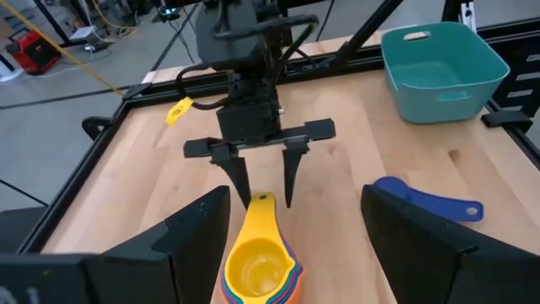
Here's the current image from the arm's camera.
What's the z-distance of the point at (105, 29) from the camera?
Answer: About 386.8 centimeters.
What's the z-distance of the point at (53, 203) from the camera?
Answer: About 46.4 centimeters.
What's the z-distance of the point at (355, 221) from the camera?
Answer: About 35.2 centimeters.
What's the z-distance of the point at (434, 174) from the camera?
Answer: About 37.5 centimeters.
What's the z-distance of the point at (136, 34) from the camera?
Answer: About 372.9 centimeters.
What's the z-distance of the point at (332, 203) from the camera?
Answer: About 37.8 centimeters.
